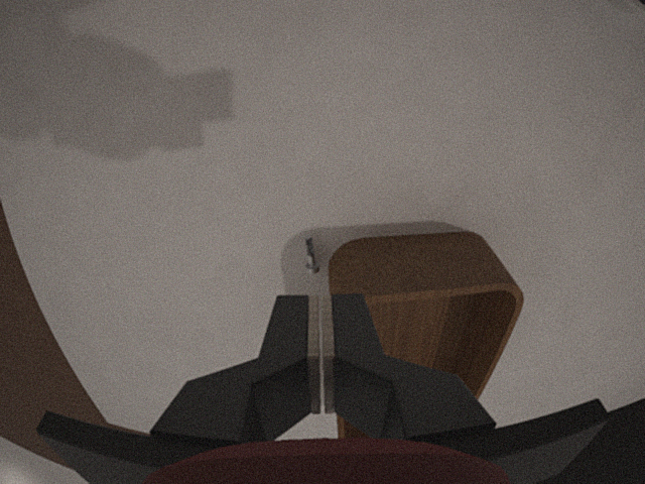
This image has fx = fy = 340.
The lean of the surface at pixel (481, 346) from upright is 0 degrees.
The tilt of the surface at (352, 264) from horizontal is 90 degrees.
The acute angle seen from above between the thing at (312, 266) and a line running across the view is 84 degrees.
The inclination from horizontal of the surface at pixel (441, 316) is 0 degrees.
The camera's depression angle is 57 degrees.
